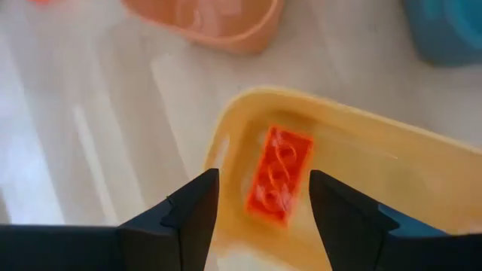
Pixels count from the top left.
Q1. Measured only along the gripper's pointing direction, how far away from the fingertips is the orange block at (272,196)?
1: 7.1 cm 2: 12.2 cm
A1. 1

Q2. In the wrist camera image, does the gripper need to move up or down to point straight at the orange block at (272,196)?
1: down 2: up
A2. 1

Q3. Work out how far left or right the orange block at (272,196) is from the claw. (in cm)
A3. 1.3 cm to the right

